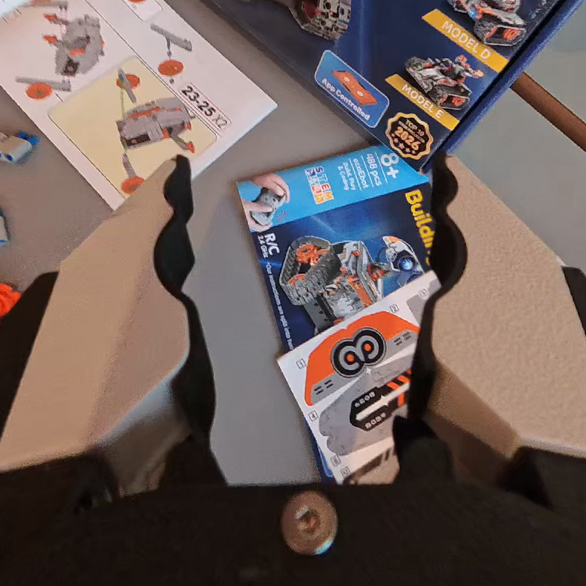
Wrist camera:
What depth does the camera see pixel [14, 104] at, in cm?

The depth is 30.4 cm.

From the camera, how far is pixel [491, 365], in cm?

7.4 cm or so.

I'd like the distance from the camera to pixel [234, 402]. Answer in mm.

Depth: 285 mm.

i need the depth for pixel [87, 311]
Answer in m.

0.085 m, roughly.

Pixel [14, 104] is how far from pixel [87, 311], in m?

Around 0.295 m.

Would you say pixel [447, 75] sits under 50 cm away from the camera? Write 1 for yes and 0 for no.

1

